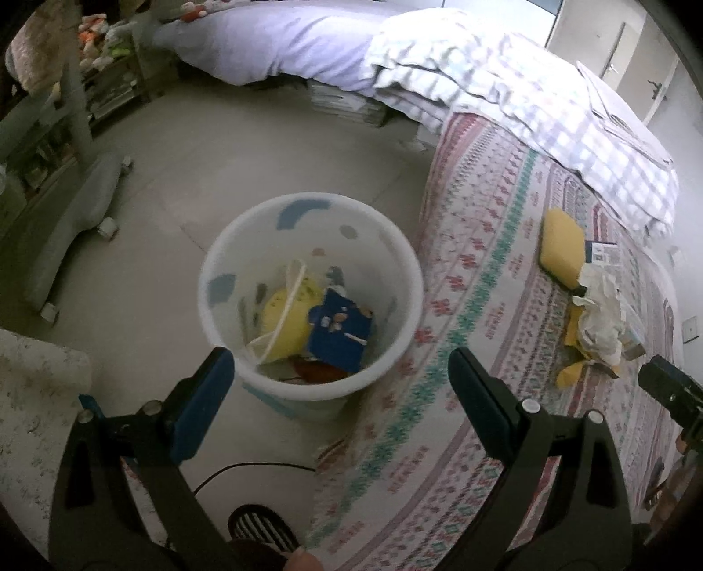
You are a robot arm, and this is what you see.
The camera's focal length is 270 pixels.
camera-to-pixel column 295, row 472 minus camera-to-pixel column 512, row 242?

0.14 meters

Verify: pixel column 329, row 57 has smaller depth from the camera than pixel column 246, row 337.

No

From this vantage point, how far off is pixel column 157, row 97?

0.93 meters

Given pixel column 255, row 464 and pixel column 385, row 230, return the one farther from the camera.

Pixel column 255, row 464

What distance is there between pixel column 329, row 57 and pixel column 385, row 230?

0.54 meters

